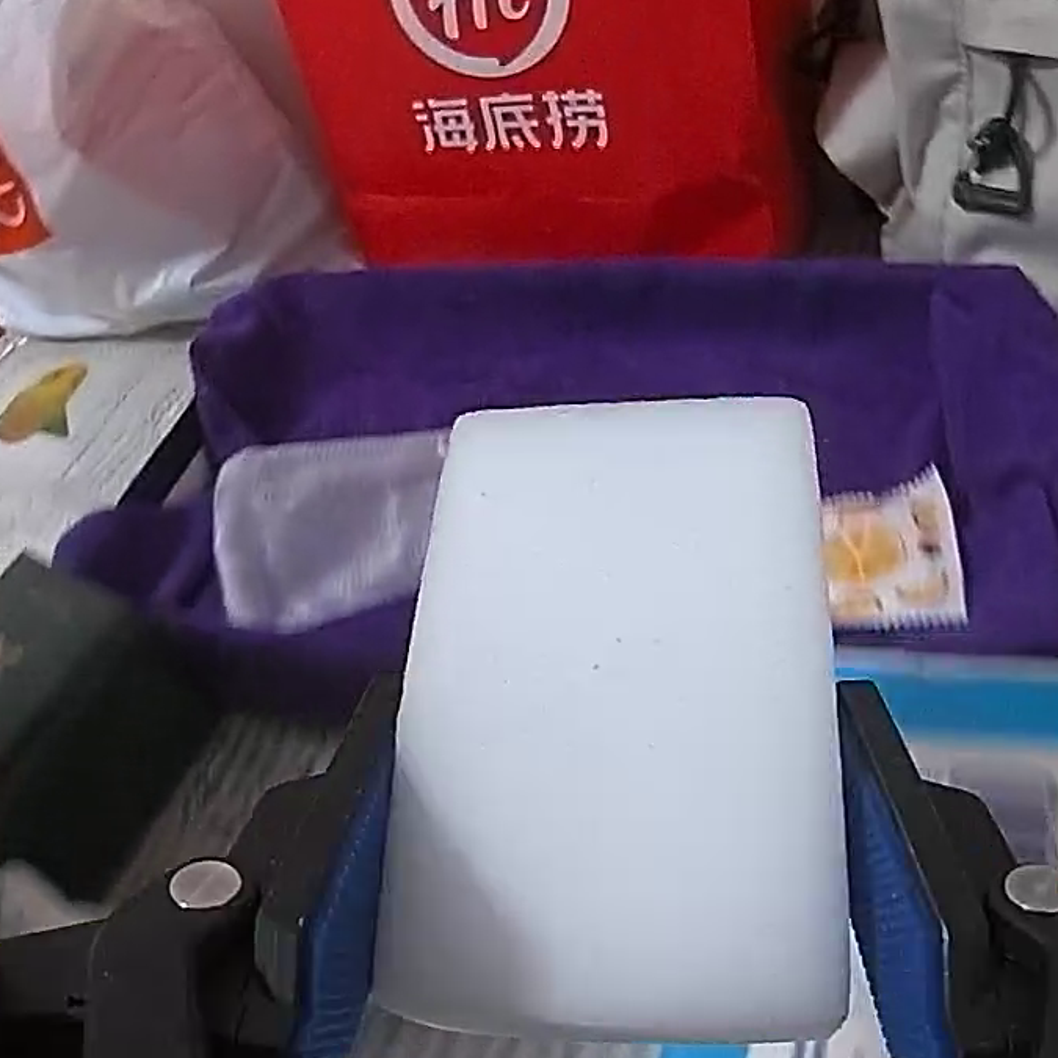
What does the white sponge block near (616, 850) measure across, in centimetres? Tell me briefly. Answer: The real width of the white sponge block near (616, 850) is roughly 4.8 cm.
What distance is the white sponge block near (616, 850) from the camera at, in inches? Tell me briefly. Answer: The distance from the camera to the white sponge block near (616, 850) is 3.5 in.
